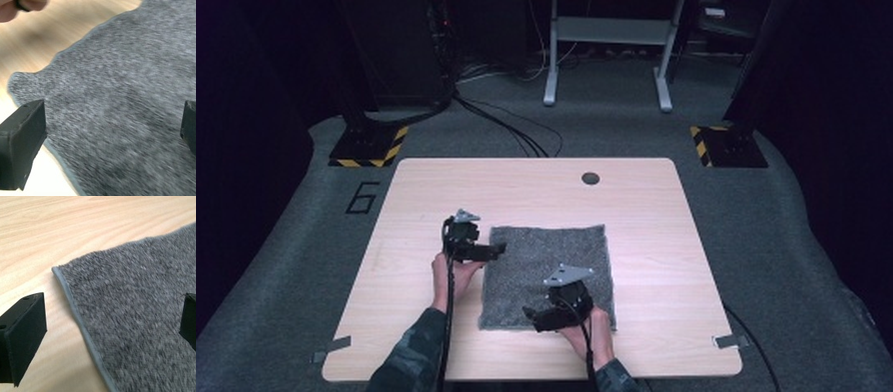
When the towel at (57, 271) and pixel (46, 239) are compared by distance to the camera, the closer is the towel at (57, 271).
The Euclidean distance from pixel (96, 346) to the towel at (57, 271) measures 7.1 cm.
Pixel (190, 264) appears at a camera distance of 19.6 cm.
The distance from the camera to pixel (61, 242) is 18.0 cm.
The picture puts pixel (192, 242) at a depth of 21.5 cm.
From where the picture was taken, pixel (159, 326) is about 15.2 cm away.
Relative to the camera, pixel (131, 282) is deeper than pixel (96, 346) by 3.6 cm.
